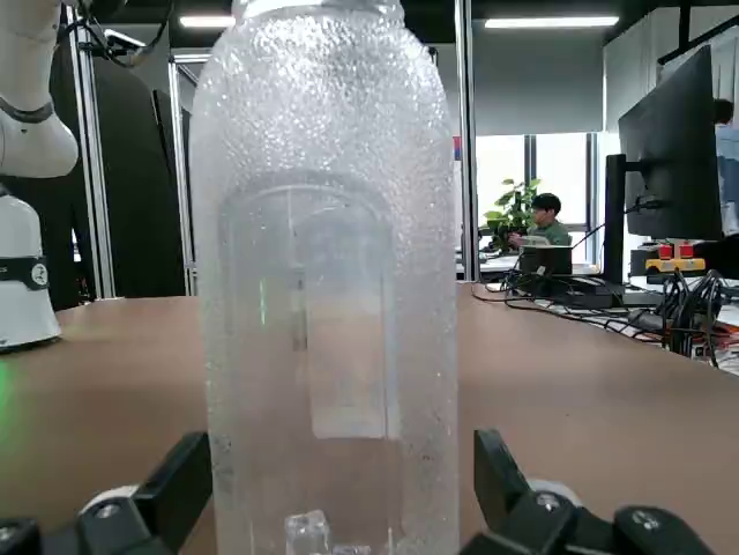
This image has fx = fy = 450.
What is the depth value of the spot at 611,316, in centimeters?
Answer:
Roughly 80.5 centimeters from the viewpoint.
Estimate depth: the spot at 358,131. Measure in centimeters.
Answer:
I'd estimate 12.0 centimeters.
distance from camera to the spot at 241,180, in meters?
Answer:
I'd say 0.119 meters.
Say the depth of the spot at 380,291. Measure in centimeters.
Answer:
13.6 centimeters, roughly.
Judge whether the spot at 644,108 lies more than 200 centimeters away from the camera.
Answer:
No
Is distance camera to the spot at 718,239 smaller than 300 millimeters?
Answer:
No
